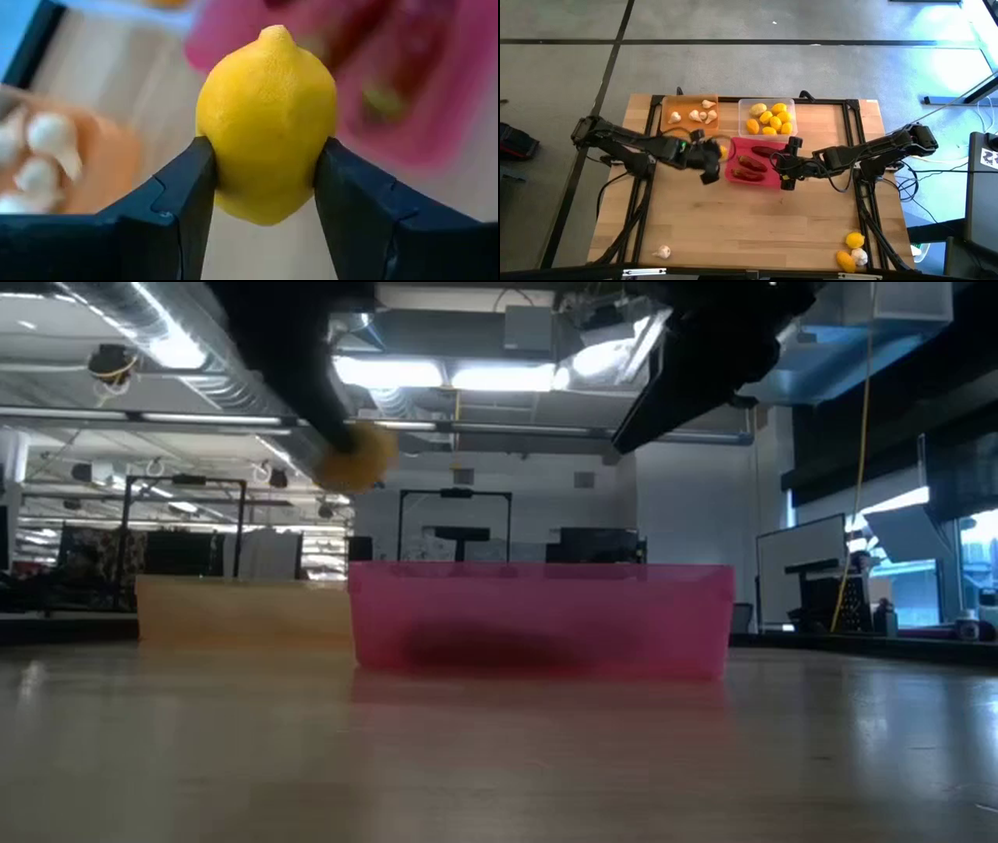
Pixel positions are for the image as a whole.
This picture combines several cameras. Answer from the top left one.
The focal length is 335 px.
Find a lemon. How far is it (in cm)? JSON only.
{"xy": [266, 124], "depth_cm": 9.0}
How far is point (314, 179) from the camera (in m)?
0.10
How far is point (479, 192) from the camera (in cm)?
22.2
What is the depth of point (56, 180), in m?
0.32
